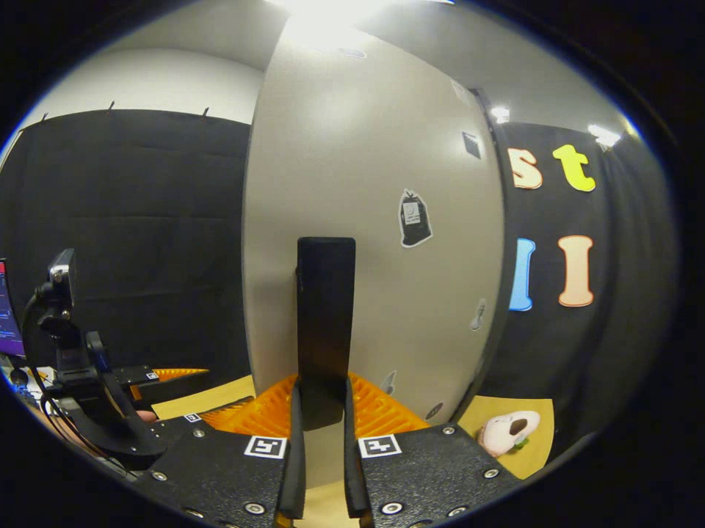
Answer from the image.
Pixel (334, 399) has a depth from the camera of 13 centimetres.
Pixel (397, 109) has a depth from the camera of 17 centimetres.
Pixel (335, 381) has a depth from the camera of 13 centimetres.
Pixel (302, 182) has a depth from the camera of 14 centimetres.
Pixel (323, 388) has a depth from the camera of 12 centimetres.
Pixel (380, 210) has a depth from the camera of 17 centimetres.
